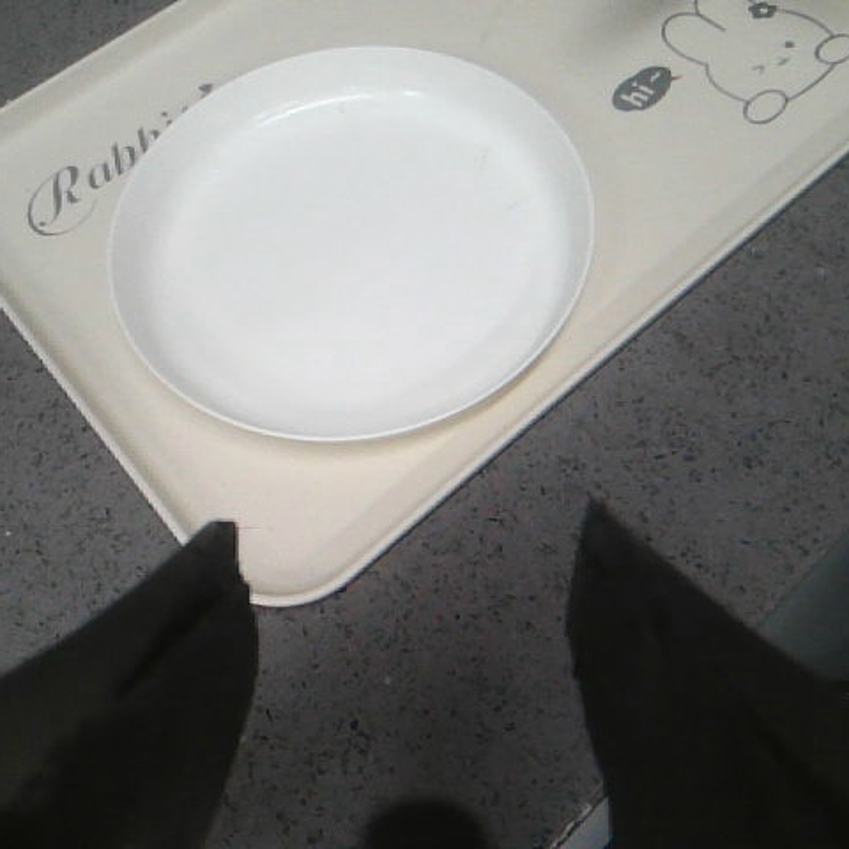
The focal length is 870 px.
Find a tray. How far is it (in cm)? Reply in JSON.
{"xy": [703, 110], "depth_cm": 36.5}
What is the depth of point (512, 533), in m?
0.288
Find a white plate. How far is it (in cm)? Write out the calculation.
Location: (352, 239)
Opposite edges: (110, 244), (591, 244)
Span in the image = 591 - 110 = 481 px
True span ≈ 18.3 cm
Depth = focal length · true span / span in the image = 870 · 18.3 / 481 = 33.1 cm
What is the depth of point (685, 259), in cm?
33.1
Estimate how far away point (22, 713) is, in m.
0.070
